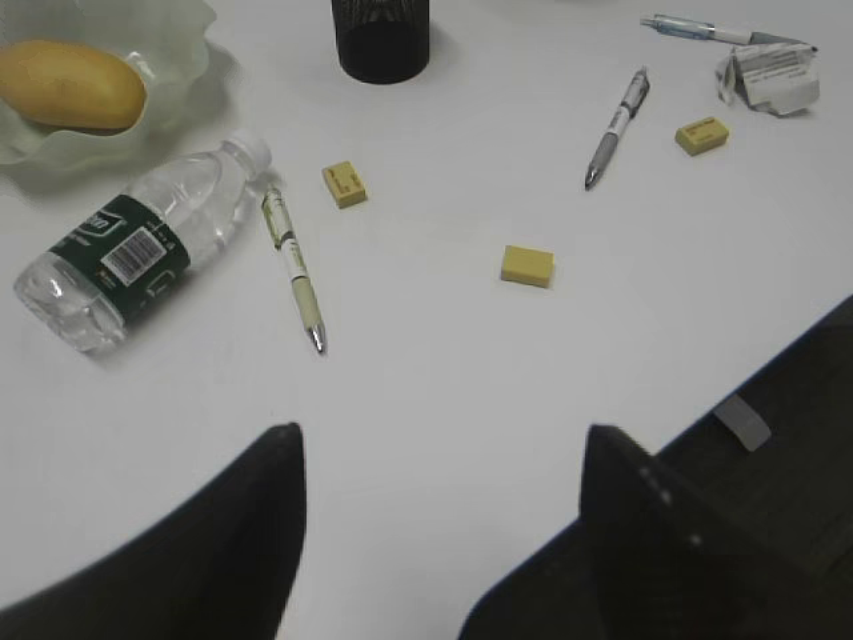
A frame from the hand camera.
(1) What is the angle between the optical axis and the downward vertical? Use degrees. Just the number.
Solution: 33
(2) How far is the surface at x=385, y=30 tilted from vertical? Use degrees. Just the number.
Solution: 2
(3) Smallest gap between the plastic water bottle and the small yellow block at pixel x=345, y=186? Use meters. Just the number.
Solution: 0.036
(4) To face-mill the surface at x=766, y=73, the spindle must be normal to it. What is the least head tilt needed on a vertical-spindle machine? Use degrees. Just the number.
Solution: 50
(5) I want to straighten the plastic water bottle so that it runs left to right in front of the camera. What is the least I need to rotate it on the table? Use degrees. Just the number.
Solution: 55
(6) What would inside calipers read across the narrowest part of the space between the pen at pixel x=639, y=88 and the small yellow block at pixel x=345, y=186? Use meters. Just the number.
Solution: 0.155
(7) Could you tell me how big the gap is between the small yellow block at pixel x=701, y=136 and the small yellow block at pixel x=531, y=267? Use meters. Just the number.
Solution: 0.151
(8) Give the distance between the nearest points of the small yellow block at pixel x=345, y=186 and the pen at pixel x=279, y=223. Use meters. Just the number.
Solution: 0.032
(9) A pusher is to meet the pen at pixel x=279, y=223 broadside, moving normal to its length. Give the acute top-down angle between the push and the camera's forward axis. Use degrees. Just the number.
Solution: 70
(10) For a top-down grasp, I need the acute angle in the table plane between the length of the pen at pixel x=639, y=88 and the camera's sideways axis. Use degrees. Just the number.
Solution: 63
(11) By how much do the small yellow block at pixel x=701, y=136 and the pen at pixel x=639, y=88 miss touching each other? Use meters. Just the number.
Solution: 0.034
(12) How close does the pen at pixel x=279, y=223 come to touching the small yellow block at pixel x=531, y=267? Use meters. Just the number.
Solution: 0.116
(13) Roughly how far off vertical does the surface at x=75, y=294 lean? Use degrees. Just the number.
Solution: 46
